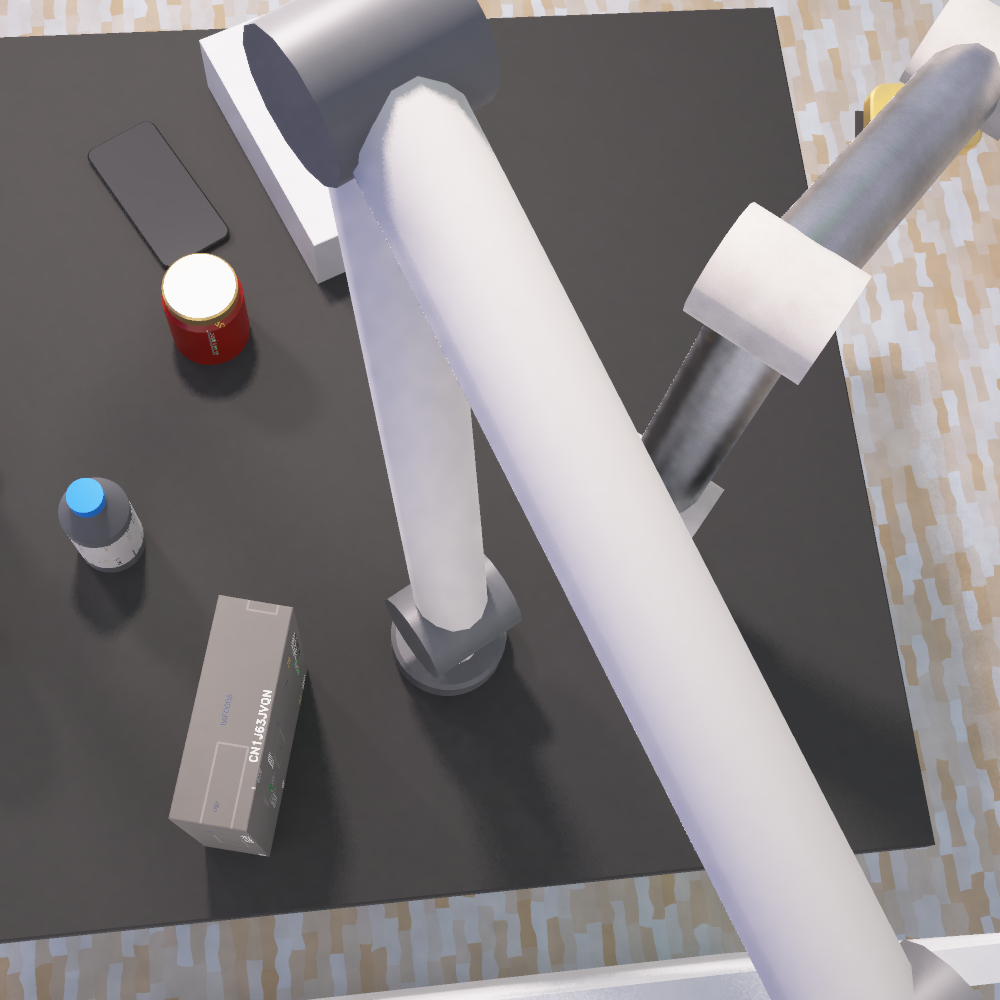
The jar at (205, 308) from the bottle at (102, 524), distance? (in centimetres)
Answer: Around 22 cm.
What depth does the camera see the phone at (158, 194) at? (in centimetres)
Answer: Around 140 cm.
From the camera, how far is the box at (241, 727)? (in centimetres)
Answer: Around 103 cm.
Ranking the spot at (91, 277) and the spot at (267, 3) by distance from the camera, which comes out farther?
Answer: The spot at (267, 3).
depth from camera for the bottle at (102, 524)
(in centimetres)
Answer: Around 119 cm.
